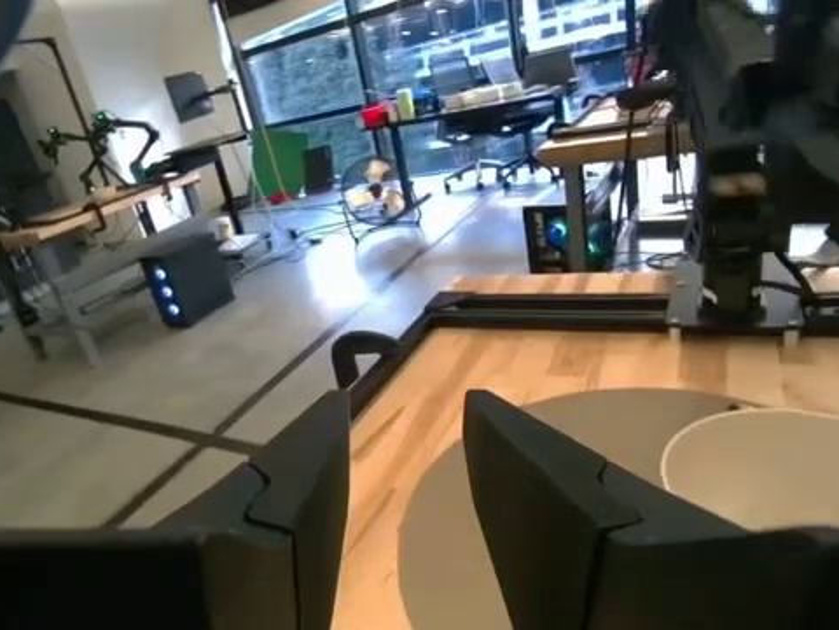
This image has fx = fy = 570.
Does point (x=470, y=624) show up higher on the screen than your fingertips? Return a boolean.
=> false
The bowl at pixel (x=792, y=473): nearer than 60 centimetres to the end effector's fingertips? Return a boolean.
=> true
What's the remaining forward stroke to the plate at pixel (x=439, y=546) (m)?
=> 0.27
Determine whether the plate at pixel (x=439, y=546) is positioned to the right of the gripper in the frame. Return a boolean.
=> true
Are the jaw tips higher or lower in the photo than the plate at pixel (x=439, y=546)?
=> higher
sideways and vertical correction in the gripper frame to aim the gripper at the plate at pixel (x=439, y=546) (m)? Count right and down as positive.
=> 0.05, 0.27
